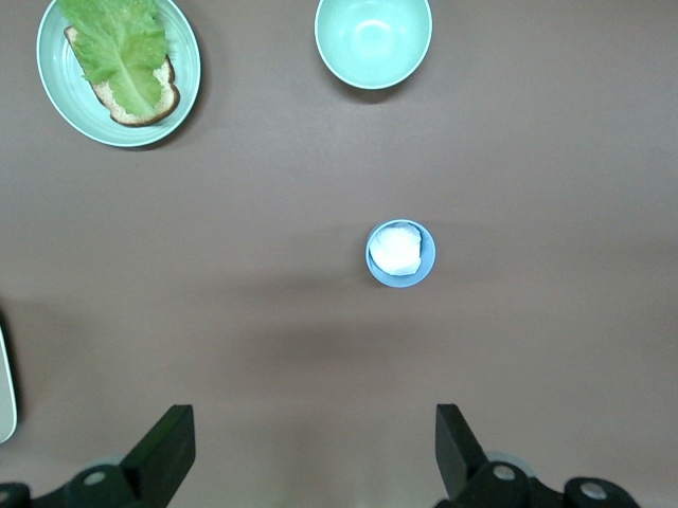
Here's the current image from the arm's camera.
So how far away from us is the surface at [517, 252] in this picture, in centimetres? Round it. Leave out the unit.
57
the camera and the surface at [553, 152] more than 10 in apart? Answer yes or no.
Yes.
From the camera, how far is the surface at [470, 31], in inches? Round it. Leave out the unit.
20
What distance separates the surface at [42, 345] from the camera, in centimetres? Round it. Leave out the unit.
59
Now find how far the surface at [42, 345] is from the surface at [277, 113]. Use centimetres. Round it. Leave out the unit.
48
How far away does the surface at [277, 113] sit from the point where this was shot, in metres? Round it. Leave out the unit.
0.54
